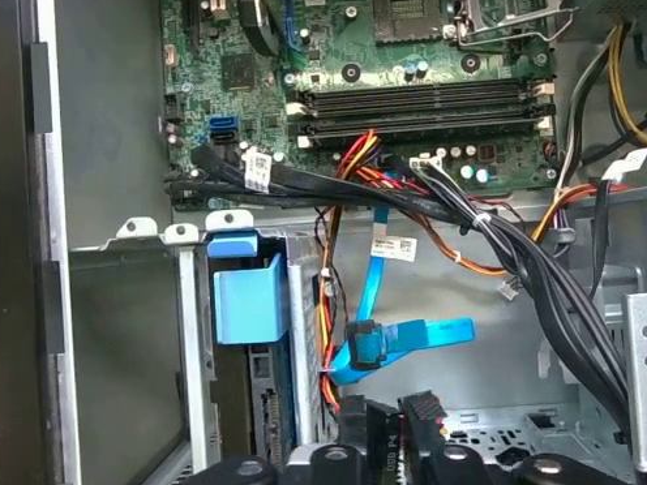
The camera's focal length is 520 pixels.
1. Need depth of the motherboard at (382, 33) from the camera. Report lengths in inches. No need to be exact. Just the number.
13
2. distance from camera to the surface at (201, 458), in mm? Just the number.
193
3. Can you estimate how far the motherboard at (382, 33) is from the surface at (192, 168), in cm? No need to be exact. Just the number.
15
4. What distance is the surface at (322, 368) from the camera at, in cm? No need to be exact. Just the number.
25
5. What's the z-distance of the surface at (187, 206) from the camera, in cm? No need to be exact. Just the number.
33
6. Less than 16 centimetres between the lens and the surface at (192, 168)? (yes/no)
No
